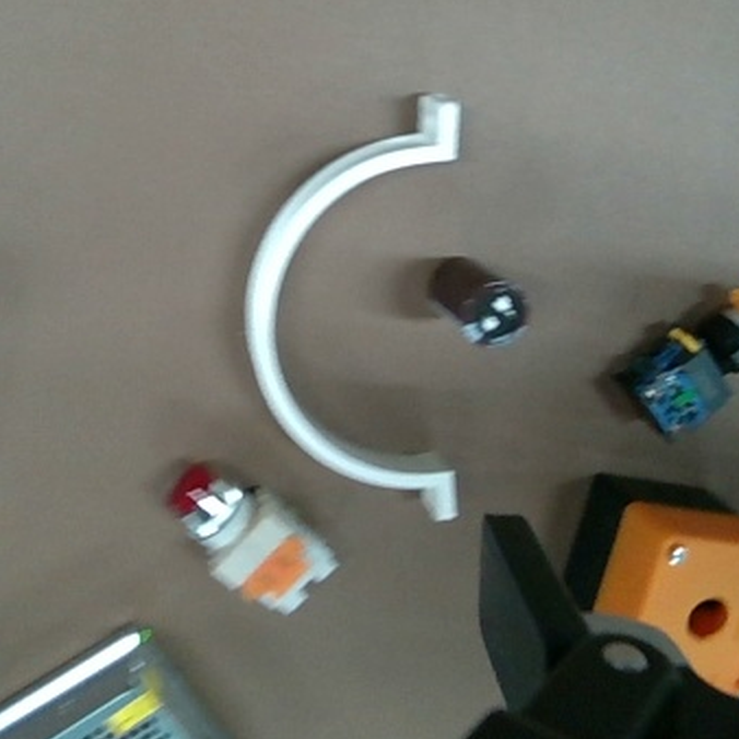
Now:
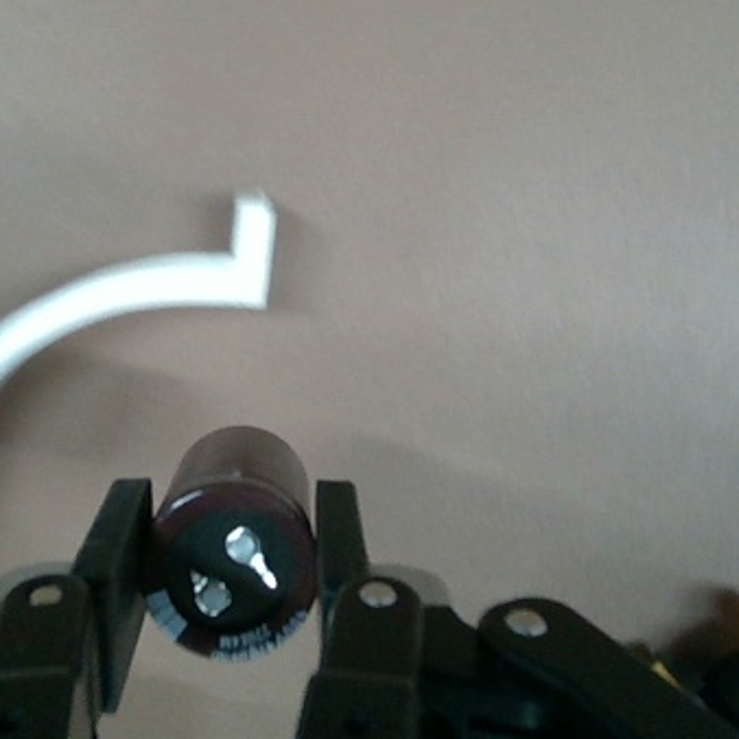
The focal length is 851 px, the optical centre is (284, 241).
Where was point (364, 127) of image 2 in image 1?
[489, 41]
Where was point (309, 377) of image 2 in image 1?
[470, 198]
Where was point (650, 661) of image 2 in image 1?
[668, 329]
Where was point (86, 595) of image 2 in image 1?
on the gripper
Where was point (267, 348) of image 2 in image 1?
[444, 185]
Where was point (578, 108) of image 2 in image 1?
[613, 11]
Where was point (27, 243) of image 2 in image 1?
[295, 142]
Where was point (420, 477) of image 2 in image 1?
[537, 247]
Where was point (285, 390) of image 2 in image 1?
[457, 208]
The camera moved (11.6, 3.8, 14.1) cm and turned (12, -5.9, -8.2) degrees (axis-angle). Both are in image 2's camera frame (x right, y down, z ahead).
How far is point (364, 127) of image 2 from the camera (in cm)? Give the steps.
Match in image 1: (489, 41)
Lens distortion: small
Without the rotation = (489, 41) rotated by (-12, 5.9, 8.2) degrees = (593, 257)
Shift in x = 593 − 364 = 229 px
Pixels from centre = 593 − 284 = 309 px
Depth = (focal length × move right − pixels from centre × move ahead) / shift = (851 × 11.6 − 309 × 14.1) / 229 = (9871.6 − 4356.9) / 229 = 5514.7 / 229 = 24.1 cm
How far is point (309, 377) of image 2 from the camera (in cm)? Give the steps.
Match in image 1: (470, 198)
Lens distortion: small
Without the rotation = (470, 198) rotated by (-12, 5.9, 8.2) degrees = (559, 413)
Shift in x = 559 − 309 = 250 px
Pixels from centre = 559 − 284 = 275 px
Depth = (focal length × move right − pixels from centre × move ahead) / shift = (851 × 11.6 − 275 × 14.1) / 250 = (9871.6 − 3877.5) / 250 = 5994.1 / 250 = 24.0 cm
